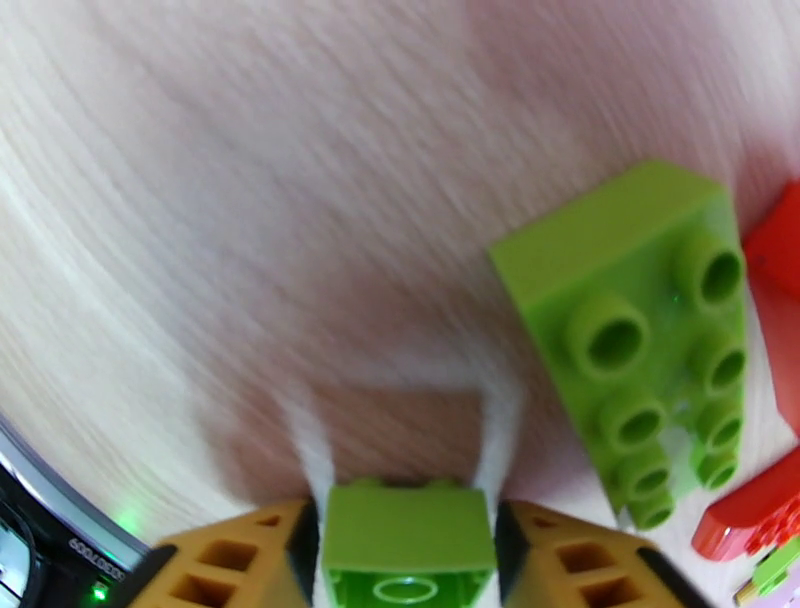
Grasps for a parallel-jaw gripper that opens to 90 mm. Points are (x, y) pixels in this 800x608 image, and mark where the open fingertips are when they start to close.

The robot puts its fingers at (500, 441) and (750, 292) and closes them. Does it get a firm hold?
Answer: Yes

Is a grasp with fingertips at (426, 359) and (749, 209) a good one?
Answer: Yes

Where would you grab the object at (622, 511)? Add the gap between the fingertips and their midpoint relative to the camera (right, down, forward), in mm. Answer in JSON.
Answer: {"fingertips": [[506, 433], [744, 294]], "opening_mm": 54, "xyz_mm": [41, 9, 65]}

